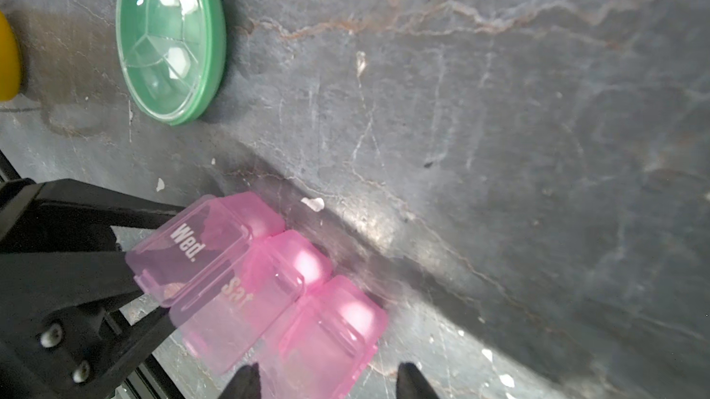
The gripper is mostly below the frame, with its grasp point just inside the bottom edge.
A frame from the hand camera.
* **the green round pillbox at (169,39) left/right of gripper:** Left
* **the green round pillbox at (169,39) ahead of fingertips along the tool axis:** 10.5 cm
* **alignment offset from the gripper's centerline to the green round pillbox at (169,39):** Left 7.6 cm, up 8.2 cm
